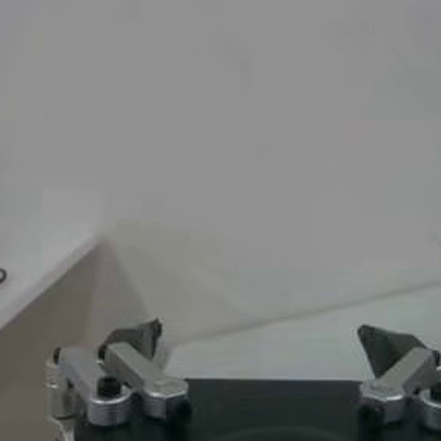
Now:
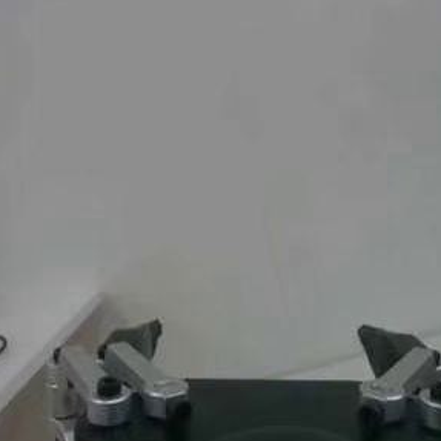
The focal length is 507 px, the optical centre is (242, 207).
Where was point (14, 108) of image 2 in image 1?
[18, 53]
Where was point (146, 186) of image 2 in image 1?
[144, 135]
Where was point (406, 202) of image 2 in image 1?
[394, 160]
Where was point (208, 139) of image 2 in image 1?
[205, 90]
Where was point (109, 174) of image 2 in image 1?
[109, 121]
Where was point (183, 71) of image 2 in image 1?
[183, 22]
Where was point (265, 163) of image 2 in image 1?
[259, 116]
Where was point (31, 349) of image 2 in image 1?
[29, 280]
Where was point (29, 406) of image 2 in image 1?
[29, 340]
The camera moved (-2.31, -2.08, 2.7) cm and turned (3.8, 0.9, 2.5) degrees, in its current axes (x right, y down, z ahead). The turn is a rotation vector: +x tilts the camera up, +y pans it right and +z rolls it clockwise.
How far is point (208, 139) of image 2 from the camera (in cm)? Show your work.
Same point in image 1: (205, 90)
Lens distortion: small
With the camera's turn undone = (205, 90) rotated by (-3.8, -0.9, -2.5) degrees = (193, 127)
Parallax in x = 193 - 208 = -15 px
Pixels from centre = 193 - 242 = -49 px
Depth = (focal length * move right - pixels from centre * move ahead) / parallax = (507 * (-2.31) - (-49) * 2.7) / (-15) = (-1171.17 - (-132.3)) / (-15) = -1038.87 / (-15) = 69.3 cm
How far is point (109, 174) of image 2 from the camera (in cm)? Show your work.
Same point in image 1: (109, 121)
Lens distortion: small
With the camera's turn undone = (109, 121) rotated by (-3.8, -0.9, -2.5) degrees = (99, 161)
Parallax in y = 161 - 174 = -13 px
Pixels from centre = 161 - 207 = -46 px
Depth = (focal length * move down - pixels from centre * move ahead) / parallax = (507 * (-2.08) - (-46) * 2.7) / (-13) = (-1054.56 - (-124.2)) / (-13) = -930.36 / (-13) = 71.6 cm
